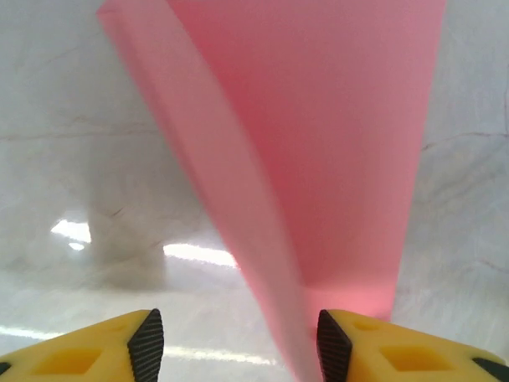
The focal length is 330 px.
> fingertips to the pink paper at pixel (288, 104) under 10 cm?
Yes
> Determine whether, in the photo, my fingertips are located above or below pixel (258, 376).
Above
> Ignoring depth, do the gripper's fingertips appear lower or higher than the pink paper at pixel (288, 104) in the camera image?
Lower
